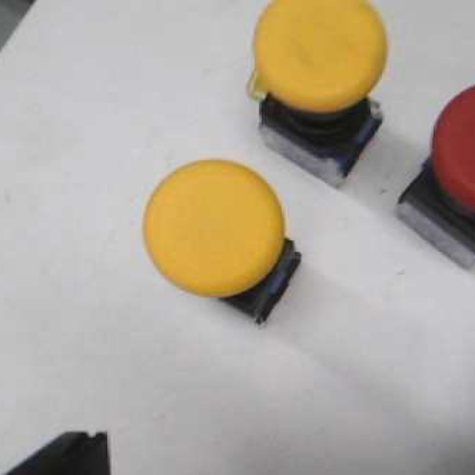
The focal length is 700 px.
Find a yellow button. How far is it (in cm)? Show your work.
Pixel: (213, 215)
Edges: (145, 228), (283, 228)
Apparent span = 283 − 145 = 138 px
Real span ≈ 3.7 cm
Distance from the camera = focal length × real span ÷ apparent span = 700 × 3.7 ÷ 138 = 18.8 cm
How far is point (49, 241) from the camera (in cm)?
26.6
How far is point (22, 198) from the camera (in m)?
0.269
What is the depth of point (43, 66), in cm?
27.7
